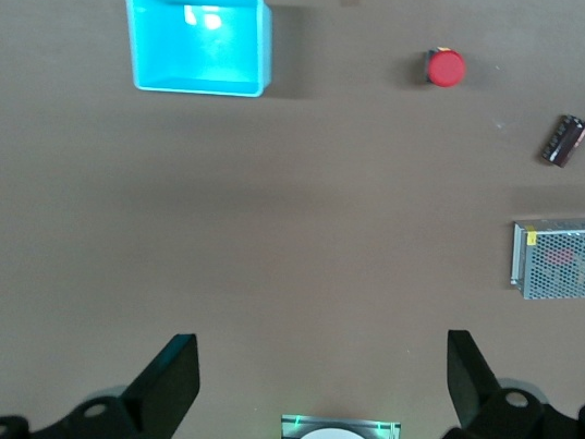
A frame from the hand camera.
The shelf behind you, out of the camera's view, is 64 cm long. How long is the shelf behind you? The shelf behind you is 64 cm long.
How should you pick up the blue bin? Grip it by its rim.
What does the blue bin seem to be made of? It seems to be made of plastic.
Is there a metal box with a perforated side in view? Yes, there is.
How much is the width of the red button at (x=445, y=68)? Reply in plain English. That'd be about 4.2 centimeters.
